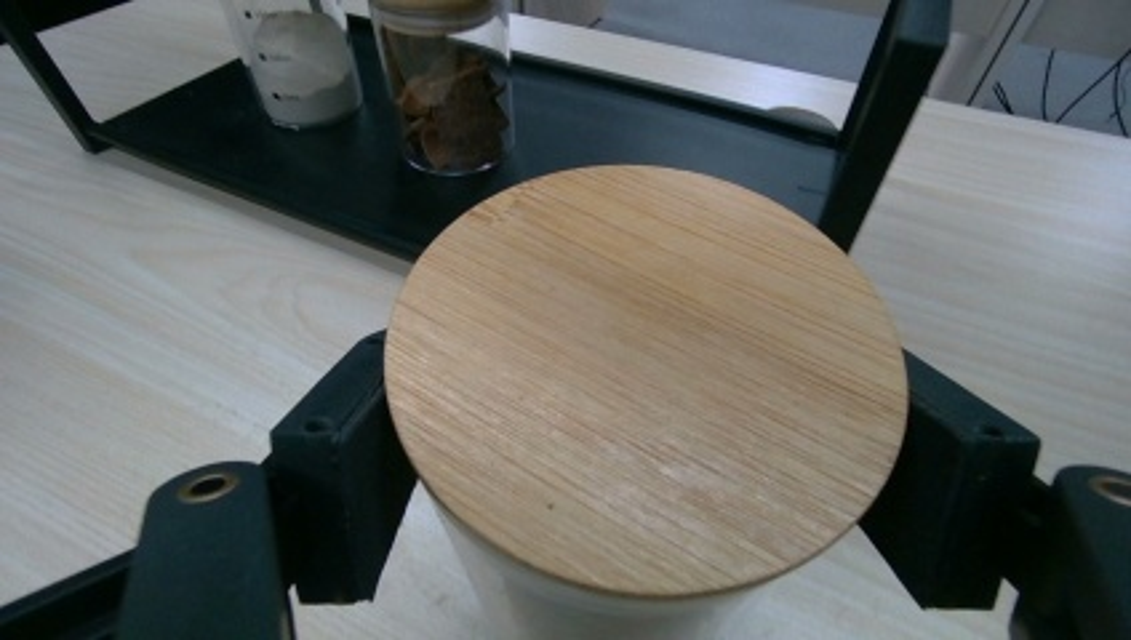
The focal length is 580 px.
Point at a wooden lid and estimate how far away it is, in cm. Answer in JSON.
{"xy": [646, 380], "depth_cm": 6.3}
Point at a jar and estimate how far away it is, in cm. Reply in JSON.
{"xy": [441, 36], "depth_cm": 25.5}
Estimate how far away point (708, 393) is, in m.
0.06
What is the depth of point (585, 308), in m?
0.07
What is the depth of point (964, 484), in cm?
6.5
